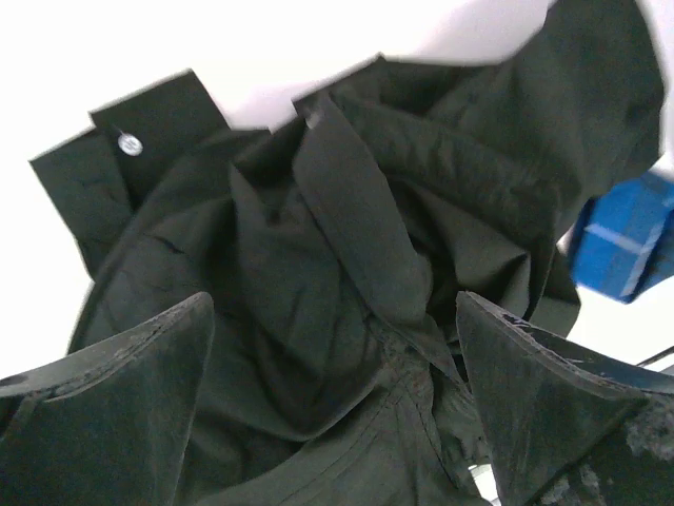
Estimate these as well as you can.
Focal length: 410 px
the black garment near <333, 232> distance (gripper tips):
3.9 centimetres
